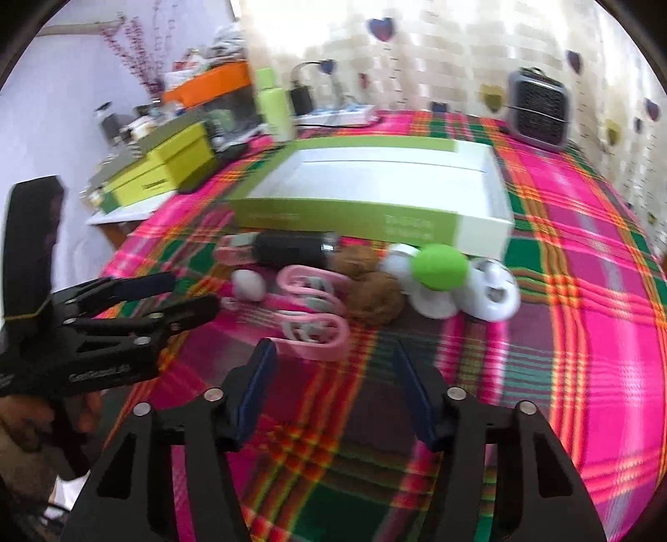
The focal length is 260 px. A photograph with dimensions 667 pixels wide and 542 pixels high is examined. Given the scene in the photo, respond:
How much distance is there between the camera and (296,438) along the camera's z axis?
0.113 metres

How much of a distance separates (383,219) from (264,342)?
0.115 m

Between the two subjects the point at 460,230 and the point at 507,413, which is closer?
the point at 507,413

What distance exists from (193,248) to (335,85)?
562 millimetres

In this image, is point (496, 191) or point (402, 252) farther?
point (496, 191)

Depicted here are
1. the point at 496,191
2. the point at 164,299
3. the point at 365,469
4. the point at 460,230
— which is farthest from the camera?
the point at 164,299

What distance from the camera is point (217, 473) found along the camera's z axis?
0.044 meters

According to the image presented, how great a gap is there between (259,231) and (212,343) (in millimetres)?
117

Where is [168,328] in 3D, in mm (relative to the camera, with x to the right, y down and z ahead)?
(-91, 27, 120)

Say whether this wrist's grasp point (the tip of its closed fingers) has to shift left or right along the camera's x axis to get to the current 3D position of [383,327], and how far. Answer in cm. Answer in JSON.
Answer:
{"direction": "right", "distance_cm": 2.9}

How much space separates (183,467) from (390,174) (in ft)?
1.032

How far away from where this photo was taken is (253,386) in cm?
8.2

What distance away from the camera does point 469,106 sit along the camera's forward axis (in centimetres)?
42.7

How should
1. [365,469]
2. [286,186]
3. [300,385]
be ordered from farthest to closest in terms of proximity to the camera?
[286,186], [300,385], [365,469]

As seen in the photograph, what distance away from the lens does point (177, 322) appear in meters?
0.126

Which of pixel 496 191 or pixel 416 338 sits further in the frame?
pixel 496 191

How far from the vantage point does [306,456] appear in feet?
0.345

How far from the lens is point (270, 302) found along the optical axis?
0.577ft

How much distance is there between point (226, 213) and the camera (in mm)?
280

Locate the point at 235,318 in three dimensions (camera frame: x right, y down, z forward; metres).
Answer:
(-0.068, 0.027, 0.172)

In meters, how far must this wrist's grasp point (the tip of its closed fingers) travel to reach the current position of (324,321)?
0.017

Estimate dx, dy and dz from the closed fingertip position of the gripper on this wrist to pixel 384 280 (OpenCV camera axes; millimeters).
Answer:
(28, -36, 9)

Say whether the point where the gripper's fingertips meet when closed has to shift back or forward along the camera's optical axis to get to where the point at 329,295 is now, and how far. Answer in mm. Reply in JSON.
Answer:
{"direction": "forward", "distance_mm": 21}

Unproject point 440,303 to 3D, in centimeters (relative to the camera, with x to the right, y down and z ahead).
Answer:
(6.2, 1.4, 13.9)

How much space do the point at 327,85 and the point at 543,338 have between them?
0.690 metres

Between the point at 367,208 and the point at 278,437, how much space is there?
0.153m

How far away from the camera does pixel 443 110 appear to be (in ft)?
1.436
